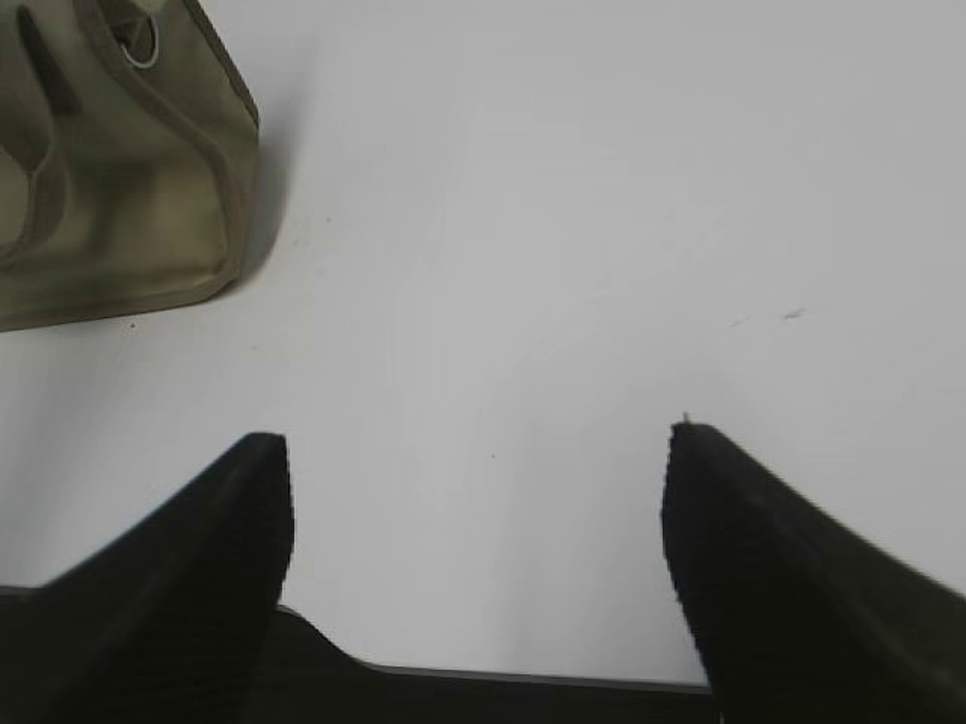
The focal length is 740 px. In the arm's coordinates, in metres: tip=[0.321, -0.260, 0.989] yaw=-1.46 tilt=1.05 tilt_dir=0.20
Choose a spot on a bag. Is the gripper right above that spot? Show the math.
Bag: at (119, 165)
Where the gripper would land: (556, 713)
Error right in the image ≈ -0.206 m
Error up in the image ≈ 0.255 m
Image right, in the arm's axes = (cos(yaw), sin(yaw)) = (cos(-1.46), sin(-1.46)) = (0.111, -0.994)
Image up, in the arm's axes = (-sin(yaw), cos(yaw)) = (0.994, 0.111)
Move = error right × image right + error up × image up = -0.206 × (0.111, -0.994) + 0.255 × (0.994, 0.111) = (0.231, 0.233) m
Goal = tip + move = (0.321, -0.260) + (0.231, 0.233) = (0.552, -0.027) m
Length of the move = √(0.231² + 0.233²) = 0.328 m
Lined up (within 0.02 m)? 0.328 ≥ 0.02, so no
